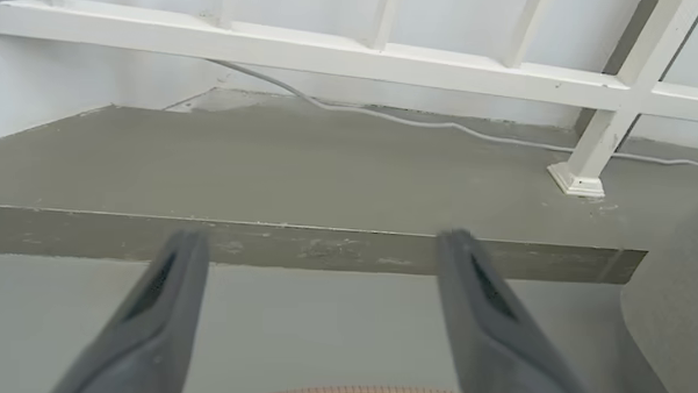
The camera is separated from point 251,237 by 69 centimetres.
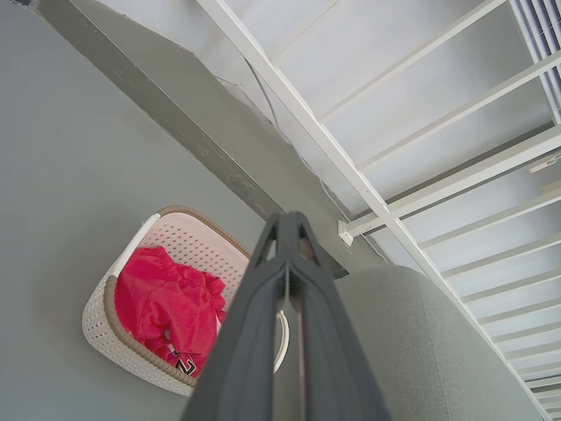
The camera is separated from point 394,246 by 126 centimetres.
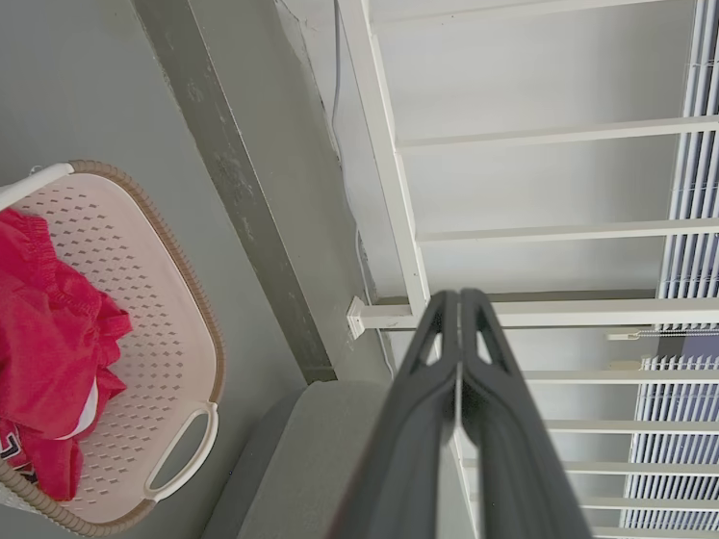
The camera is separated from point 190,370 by 53 centimetres.
